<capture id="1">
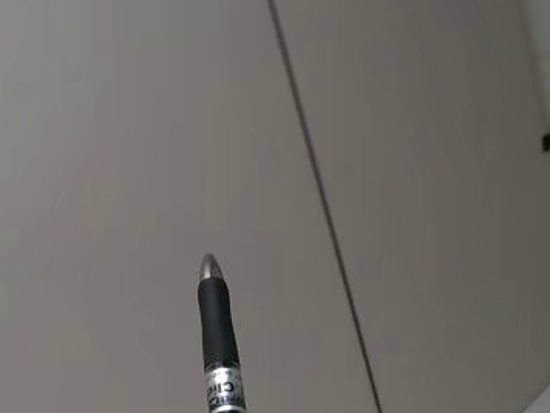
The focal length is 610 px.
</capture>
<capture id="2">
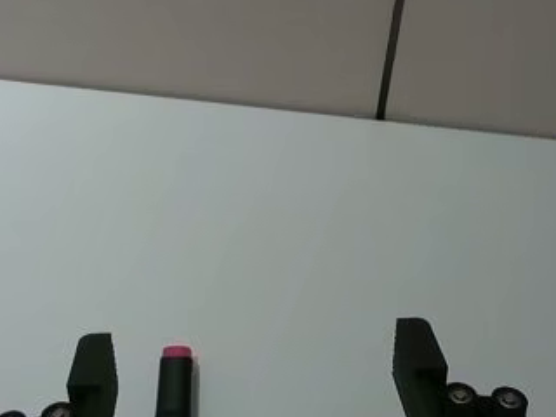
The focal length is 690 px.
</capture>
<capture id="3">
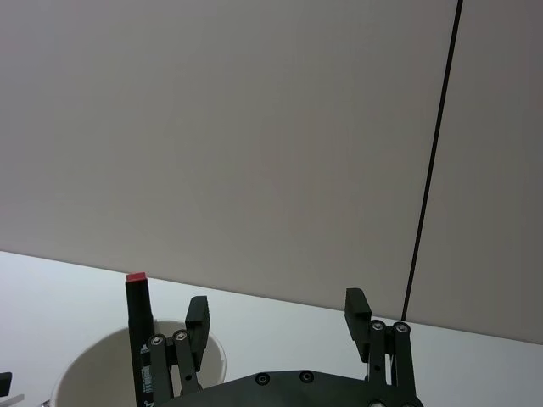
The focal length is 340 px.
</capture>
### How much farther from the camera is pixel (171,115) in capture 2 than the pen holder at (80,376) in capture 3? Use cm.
18.0 centimeters

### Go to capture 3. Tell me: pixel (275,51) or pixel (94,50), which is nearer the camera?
Pixel (275,51)

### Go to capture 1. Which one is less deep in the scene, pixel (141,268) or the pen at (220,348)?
The pen at (220,348)

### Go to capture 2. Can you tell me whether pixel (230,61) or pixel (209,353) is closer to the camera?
Pixel (209,353)

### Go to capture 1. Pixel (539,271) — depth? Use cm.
Around 71.5 centimeters

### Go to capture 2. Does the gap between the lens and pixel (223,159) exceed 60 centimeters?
No

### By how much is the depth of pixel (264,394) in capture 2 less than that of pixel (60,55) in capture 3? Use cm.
9.5 centimeters

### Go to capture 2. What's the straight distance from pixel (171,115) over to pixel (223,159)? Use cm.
Around 4.2 centimeters

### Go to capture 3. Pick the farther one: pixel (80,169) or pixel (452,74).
Pixel (80,169)

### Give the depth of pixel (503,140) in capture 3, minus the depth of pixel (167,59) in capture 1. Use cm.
-9.6 centimeters

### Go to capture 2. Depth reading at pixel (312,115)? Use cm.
Around 37.5 centimeters

